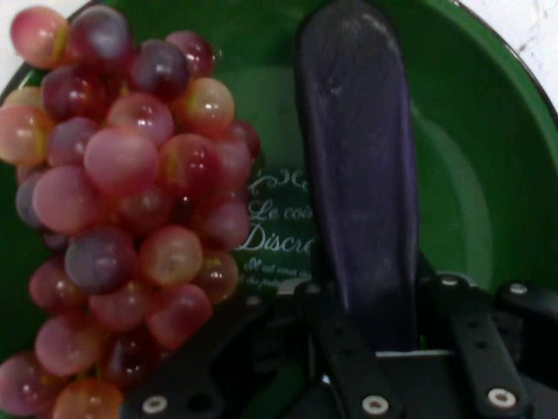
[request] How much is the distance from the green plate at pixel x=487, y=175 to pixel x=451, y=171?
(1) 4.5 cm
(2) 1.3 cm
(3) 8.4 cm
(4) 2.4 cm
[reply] 2
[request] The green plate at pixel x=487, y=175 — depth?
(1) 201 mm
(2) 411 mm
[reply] 1
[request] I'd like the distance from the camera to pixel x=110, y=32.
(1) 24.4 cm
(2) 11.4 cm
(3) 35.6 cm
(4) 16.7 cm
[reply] 4
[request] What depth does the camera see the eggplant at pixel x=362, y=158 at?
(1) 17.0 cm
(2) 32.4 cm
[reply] 1
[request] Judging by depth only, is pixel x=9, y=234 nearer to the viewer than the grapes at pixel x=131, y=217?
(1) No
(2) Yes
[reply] 1
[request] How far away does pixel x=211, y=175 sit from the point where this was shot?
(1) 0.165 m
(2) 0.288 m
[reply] 1
